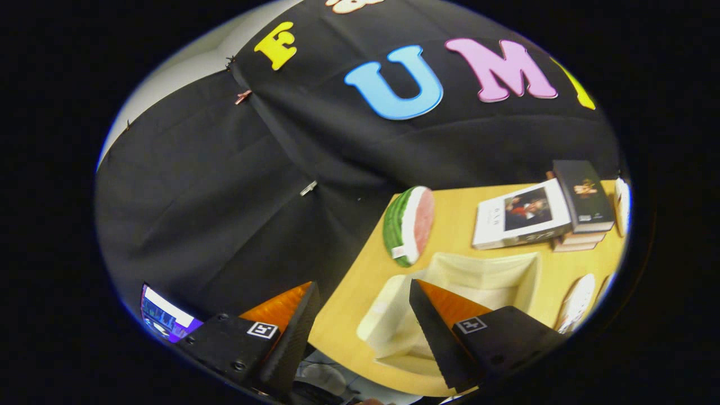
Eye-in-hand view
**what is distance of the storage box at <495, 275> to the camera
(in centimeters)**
The camera is 27.2 cm from the storage box at <495, 275>.

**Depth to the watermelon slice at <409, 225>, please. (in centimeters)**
Its depth is about 52.5 cm.

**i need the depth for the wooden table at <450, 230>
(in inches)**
22.4 in.

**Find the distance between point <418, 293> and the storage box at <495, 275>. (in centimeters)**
I get 26.4 cm.

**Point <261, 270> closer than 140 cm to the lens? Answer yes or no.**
yes

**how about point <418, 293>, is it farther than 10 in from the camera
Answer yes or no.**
no

